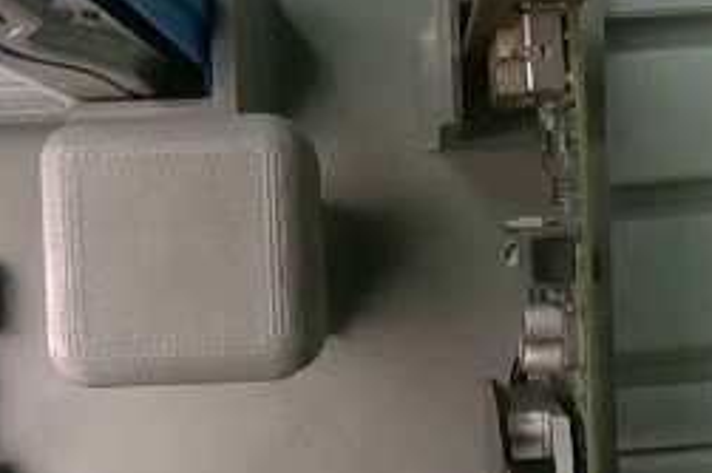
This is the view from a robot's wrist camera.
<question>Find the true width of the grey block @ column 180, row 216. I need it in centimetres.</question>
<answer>Somewhere near 2.9 centimetres.</answer>
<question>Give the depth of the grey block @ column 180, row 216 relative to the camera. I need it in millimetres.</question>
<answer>Estimated at 118 millimetres.</answer>
